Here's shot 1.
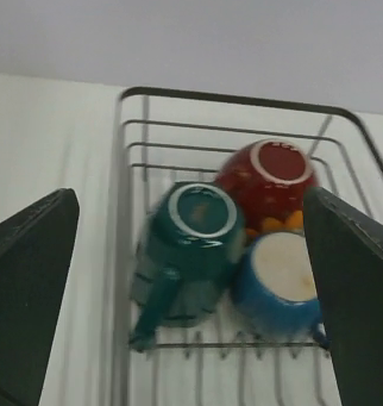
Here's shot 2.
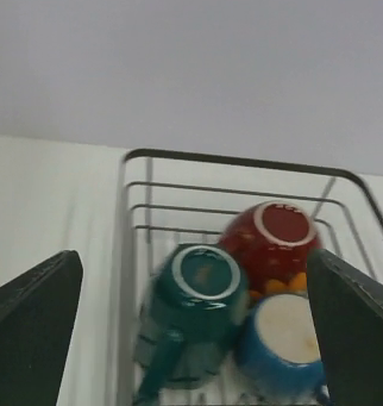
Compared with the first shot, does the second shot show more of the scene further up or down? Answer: Up
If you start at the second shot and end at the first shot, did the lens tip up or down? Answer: Down
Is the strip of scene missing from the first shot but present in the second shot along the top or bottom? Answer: Top
